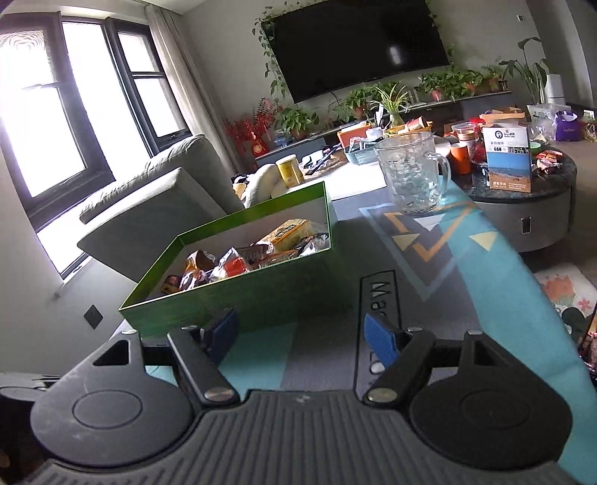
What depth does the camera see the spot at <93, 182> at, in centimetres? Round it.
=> 123 cm
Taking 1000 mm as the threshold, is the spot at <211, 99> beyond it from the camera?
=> yes
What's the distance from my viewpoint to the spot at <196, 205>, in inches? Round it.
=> 28 in
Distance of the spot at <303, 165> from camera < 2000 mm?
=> yes
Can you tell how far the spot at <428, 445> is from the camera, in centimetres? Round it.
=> 4 cm
